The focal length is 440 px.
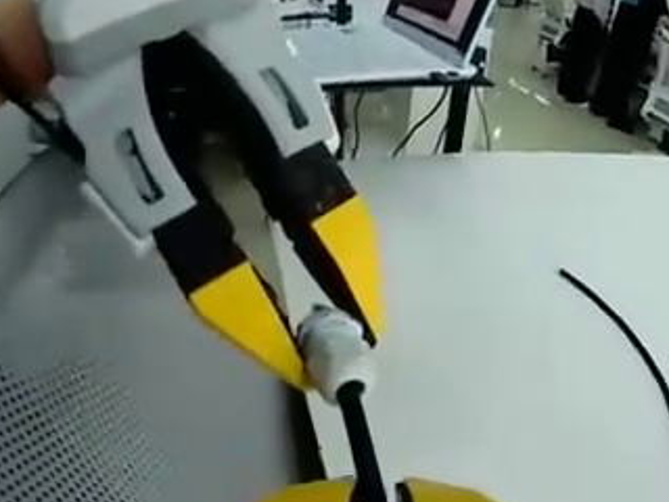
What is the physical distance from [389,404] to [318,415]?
5.5cm

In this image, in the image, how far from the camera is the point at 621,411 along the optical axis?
303mm

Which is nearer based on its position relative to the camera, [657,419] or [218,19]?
[218,19]

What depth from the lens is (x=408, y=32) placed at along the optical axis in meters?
0.68

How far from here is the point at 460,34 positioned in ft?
1.78

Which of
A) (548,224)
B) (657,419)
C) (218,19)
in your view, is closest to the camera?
(218,19)

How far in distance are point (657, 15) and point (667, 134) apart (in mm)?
927

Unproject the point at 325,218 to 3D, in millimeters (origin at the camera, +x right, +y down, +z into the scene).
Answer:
(-3, -10, 142)

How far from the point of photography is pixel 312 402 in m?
0.33

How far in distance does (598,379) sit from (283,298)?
0.30 m

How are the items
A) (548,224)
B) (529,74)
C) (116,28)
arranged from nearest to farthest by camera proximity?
(116,28)
(548,224)
(529,74)

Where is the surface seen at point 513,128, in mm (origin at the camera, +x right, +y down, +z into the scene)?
(1158, -832, 2680)

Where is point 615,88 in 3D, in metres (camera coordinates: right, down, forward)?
(2.122, -1.321, 2.758)

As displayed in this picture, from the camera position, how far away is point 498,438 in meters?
0.29

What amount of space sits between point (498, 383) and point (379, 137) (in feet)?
6.76

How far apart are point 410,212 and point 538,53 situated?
183.59 inches

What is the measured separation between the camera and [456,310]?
40.2 cm

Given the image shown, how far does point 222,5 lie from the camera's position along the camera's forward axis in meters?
0.12

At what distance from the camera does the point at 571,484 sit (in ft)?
0.84

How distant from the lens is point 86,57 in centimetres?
10.0

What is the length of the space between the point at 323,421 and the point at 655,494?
27.5 centimetres

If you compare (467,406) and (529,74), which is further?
(529,74)
